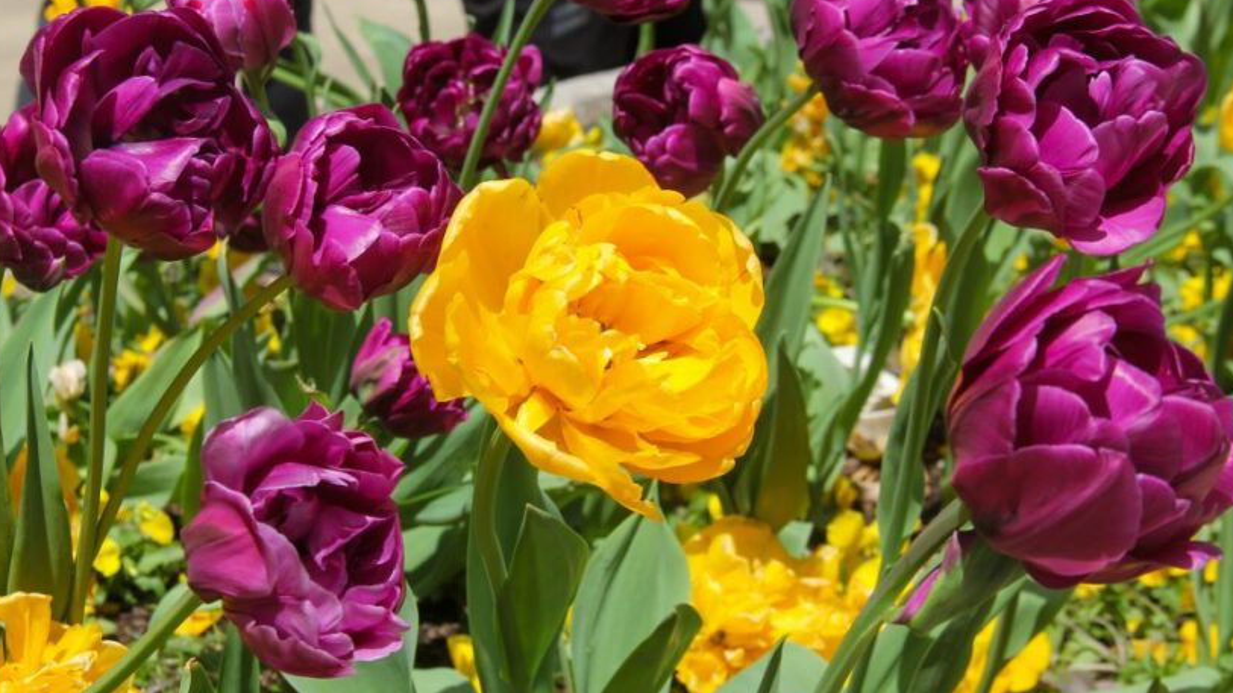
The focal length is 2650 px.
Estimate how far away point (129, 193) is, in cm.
75.7
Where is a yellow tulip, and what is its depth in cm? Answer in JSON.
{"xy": [599, 325], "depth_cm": 74.5}
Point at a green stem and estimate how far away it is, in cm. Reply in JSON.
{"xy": [94, 429], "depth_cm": 82.8}
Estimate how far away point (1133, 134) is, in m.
0.78
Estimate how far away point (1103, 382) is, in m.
0.71
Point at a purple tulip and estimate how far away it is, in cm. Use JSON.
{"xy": [1089, 432], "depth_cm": 70.1}
